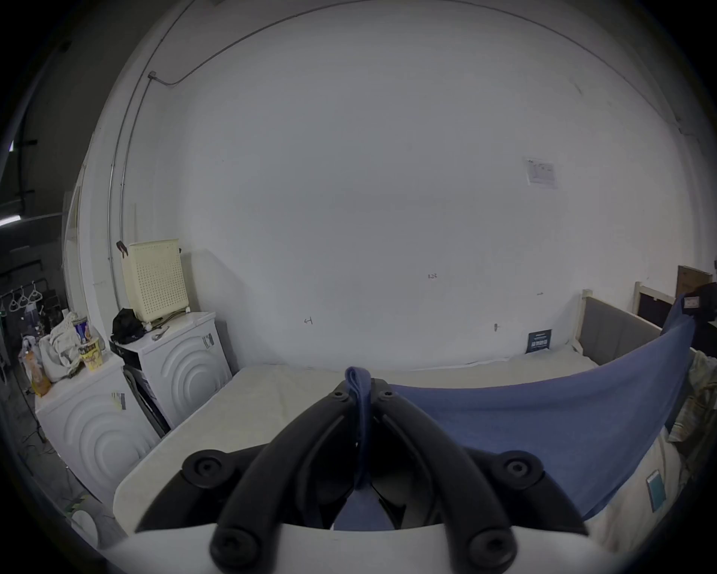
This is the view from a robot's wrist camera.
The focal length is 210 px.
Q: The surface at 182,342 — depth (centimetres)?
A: About 83.9 centimetres.
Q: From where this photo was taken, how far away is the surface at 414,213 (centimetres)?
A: About 91.1 centimetres.
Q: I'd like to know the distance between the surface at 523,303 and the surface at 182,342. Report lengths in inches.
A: About 69.8 inches.
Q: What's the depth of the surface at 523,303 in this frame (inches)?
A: About 35.0 inches.
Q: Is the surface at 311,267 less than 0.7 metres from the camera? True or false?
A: False.
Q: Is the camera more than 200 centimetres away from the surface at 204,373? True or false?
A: False.
